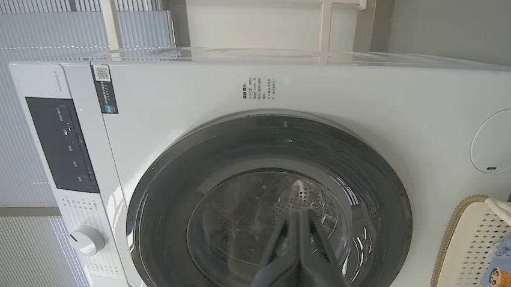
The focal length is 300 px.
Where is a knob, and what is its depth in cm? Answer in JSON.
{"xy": [88, 241], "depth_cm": 49.3}
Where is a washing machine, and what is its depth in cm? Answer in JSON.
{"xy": [197, 139], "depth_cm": 37.8}
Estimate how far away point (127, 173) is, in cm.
45.2
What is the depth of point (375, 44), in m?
1.058
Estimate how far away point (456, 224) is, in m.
0.507
